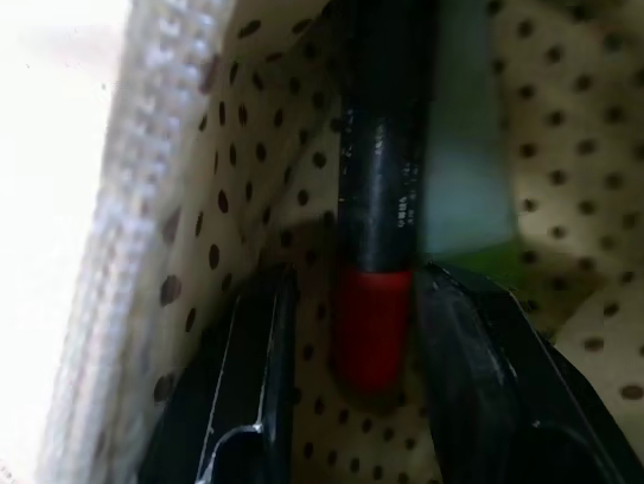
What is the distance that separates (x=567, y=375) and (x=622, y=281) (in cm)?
4.9

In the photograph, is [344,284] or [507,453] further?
[344,284]

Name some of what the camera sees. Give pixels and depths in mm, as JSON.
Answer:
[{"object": "green marker", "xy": [470, 163], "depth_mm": 104}, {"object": "red marker", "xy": [375, 204], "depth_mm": 96}]

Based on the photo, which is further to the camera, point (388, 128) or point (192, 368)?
point (388, 128)

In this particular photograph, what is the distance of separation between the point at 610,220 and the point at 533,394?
0.058 meters

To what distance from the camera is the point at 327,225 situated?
0.105 m

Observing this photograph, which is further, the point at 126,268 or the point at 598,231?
the point at 598,231

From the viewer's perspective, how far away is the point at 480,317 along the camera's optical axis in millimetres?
71

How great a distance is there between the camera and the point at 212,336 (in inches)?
2.69

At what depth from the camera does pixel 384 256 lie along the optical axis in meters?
0.098

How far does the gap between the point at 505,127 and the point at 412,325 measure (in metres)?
0.048

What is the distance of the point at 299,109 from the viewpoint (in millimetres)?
96

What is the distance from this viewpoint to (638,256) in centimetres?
9.8

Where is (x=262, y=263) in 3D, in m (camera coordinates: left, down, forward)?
(0.013, 0.005, 0.103)

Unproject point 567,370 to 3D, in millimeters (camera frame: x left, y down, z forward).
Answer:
(-33, 17, 64)

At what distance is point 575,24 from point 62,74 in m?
0.110

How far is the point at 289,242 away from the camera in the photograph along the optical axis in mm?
105

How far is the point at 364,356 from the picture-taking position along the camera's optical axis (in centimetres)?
10.4
